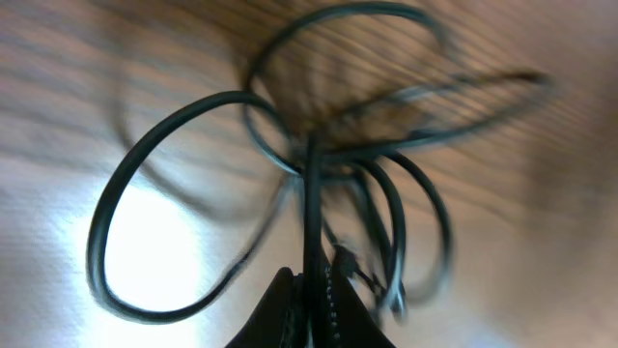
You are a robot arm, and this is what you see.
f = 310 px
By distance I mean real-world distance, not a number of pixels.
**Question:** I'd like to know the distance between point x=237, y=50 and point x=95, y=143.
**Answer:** Around 0.067 meters, point to point.

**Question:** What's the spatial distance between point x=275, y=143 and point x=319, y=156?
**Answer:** My estimate is 0.025 meters.

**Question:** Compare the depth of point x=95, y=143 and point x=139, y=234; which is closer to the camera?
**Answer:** Closer: point x=95, y=143

